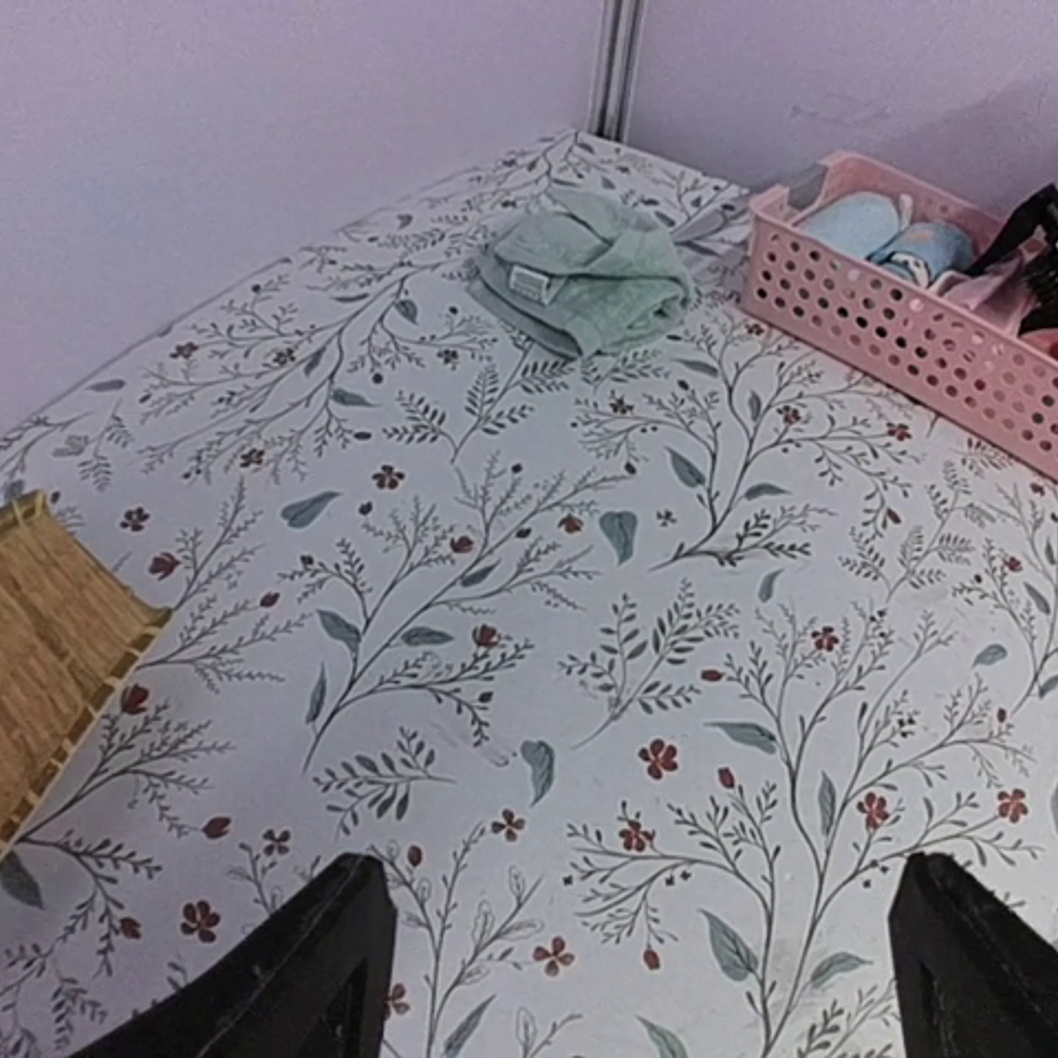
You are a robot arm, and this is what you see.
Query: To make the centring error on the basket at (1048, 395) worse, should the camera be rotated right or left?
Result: left
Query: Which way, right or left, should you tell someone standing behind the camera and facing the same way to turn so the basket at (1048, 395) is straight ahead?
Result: right
